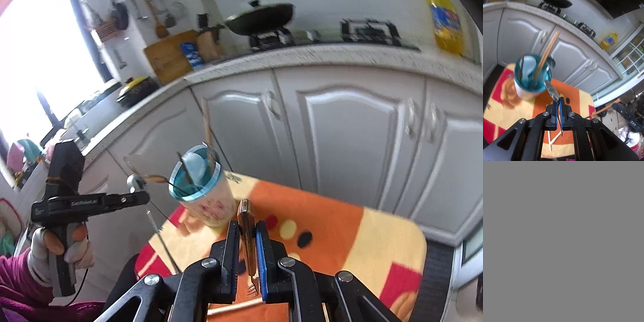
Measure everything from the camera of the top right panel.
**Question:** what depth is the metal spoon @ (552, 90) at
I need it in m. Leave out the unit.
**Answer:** 0.108

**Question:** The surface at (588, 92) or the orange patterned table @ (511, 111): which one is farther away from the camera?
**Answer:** surface at (588, 92)

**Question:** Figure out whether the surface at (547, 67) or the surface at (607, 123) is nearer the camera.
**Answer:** surface at (547, 67)

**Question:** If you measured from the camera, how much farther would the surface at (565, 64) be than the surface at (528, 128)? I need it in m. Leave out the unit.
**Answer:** 0.621

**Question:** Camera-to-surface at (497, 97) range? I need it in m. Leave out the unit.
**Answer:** 0.204

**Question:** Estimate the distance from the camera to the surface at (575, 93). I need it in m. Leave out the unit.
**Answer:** 0.463

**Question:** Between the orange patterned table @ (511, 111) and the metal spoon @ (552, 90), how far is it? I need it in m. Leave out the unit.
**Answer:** 0.225

